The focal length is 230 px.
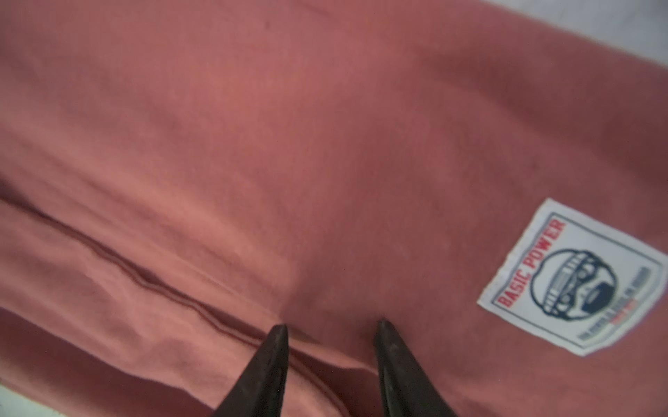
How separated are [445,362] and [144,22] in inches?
6.21

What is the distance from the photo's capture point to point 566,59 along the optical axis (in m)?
0.07

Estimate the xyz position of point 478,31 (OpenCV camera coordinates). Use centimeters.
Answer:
(4.4, -4.8, 7.0)

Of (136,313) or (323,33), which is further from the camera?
(136,313)

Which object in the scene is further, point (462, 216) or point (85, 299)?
point (85, 299)

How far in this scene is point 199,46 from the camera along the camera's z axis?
80 mm

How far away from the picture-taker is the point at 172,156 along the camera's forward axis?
8.9cm

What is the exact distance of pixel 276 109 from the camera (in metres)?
0.08

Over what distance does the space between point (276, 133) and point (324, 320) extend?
0.237 feet

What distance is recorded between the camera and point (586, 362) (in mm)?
84

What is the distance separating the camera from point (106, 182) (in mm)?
94

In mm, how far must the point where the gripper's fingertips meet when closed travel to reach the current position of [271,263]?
36

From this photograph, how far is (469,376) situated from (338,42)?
4.79 inches

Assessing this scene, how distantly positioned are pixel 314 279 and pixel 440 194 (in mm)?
56

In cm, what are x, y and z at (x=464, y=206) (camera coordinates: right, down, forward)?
(4.6, 0.1, 8.1)

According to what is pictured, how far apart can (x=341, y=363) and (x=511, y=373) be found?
2.52 inches

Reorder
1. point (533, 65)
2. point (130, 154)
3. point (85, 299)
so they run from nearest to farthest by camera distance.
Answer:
1. point (533, 65)
2. point (130, 154)
3. point (85, 299)

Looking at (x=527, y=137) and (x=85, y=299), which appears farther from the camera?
(x=85, y=299)

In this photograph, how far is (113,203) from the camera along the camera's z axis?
97 millimetres

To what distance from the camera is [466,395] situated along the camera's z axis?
0.295 feet

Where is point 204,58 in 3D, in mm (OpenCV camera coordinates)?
(-44, -47, 81)

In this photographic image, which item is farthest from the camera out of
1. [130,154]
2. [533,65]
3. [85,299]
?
[85,299]

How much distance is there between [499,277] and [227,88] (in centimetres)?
11.5

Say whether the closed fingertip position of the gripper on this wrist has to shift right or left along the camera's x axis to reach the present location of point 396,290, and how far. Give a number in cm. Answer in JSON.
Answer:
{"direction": "right", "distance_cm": 2.6}

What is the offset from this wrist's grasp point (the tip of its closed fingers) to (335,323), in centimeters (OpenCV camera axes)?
(0.3, -0.4, 0.2)

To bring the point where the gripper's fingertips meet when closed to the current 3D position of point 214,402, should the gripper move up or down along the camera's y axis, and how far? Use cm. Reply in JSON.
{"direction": "down", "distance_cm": 4.1}

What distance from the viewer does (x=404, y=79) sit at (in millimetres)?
77
